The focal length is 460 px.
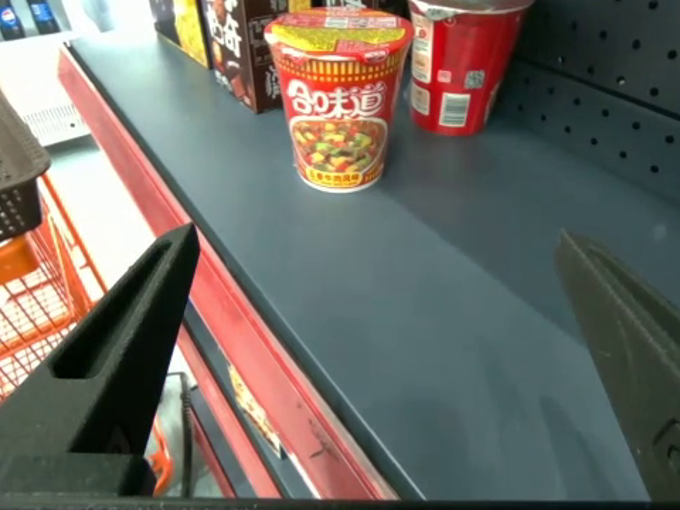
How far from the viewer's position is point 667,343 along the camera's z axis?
8.4 cm

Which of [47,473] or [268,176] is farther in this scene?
[268,176]

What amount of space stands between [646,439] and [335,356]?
0.177 metres

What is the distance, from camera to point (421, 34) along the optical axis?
0.363m

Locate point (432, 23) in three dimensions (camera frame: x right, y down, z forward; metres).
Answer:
(0.070, -0.176, 0.350)

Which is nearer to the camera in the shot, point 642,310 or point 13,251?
point 642,310

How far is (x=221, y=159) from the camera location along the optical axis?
38.9 centimetres

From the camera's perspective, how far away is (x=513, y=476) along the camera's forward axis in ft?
0.675

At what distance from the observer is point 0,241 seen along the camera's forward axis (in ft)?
1.593

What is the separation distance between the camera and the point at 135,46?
1.863 ft

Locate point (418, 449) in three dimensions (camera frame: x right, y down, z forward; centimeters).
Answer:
(3.7, 9.1, 21.5)

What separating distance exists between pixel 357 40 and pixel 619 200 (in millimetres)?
228

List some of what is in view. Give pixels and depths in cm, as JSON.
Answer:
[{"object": "grey shelf board", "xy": [462, 326], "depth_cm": 26.5}]

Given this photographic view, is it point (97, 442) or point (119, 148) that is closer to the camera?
point (97, 442)

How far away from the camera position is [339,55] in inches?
10.95

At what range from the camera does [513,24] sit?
0.358 m

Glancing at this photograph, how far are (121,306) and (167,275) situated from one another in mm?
13

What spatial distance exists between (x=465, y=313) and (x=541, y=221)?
4.27 inches
